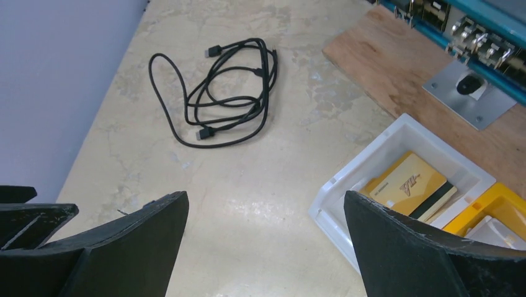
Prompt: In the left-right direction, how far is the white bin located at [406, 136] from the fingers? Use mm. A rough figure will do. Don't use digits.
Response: Right: one hundred eighty-three millimetres

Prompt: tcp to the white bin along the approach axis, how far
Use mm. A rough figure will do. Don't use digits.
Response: One hundred seventy-one millimetres

